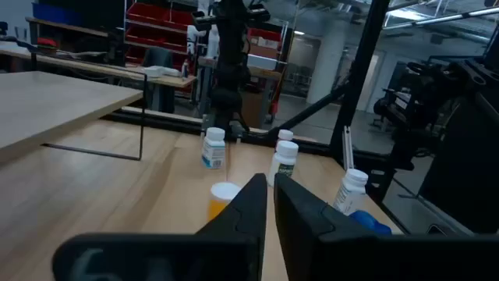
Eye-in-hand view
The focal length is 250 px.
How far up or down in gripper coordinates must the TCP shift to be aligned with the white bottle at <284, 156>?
14.6cm down.
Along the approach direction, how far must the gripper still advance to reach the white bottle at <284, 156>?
Around 37.7cm.
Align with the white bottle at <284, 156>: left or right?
Right.
